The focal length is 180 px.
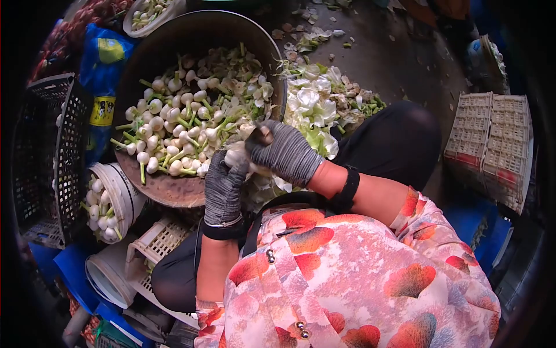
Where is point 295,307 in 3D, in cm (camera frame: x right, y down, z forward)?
(1.6, 13.3, 14.6)

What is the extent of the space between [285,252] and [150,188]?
531mm

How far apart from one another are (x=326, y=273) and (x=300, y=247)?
4.9cm

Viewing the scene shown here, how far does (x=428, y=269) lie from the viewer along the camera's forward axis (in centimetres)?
11.2

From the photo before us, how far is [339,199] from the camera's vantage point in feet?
0.862

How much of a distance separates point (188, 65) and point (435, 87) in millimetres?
1201

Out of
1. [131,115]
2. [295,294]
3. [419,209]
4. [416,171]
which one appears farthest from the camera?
[131,115]

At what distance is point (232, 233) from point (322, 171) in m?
0.185

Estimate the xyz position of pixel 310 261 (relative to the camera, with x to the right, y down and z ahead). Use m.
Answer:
(0.035, 0.093, 0.181)

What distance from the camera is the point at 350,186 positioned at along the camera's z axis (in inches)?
9.80

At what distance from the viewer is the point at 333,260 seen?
0.564 ft

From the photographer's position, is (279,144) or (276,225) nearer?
(279,144)

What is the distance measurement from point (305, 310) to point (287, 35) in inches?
31.44

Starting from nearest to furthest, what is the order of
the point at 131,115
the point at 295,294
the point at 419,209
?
the point at 295,294, the point at 419,209, the point at 131,115

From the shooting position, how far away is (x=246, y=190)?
0.590 meters

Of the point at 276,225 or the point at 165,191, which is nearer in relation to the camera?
the point at 276,225

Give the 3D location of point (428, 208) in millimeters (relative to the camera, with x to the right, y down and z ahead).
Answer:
(241, 50, 209)

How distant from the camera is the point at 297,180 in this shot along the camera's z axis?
25.9 cm

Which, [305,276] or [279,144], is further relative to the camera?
[279,144]

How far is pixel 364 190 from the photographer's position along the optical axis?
0.243 metres

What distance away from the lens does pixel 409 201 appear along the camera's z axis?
22.6cm

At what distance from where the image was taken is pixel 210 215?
0.266 meters

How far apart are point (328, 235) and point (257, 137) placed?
168 mm
